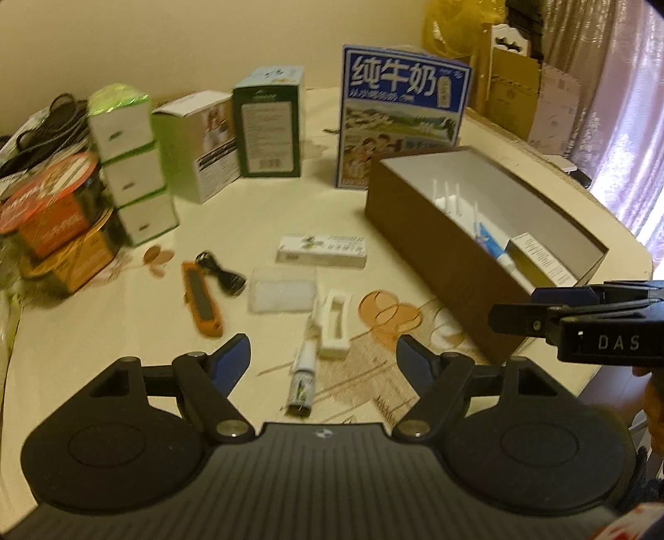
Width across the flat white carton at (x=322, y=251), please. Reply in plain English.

Approximately 4.4 centimeters.

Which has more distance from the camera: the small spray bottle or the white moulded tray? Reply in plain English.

The white moulded tray is more distant.

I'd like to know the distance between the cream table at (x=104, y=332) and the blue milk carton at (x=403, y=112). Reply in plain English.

59.1 centimeters or so.

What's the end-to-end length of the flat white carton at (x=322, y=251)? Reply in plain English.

My estimate is 12.7 centimeters.

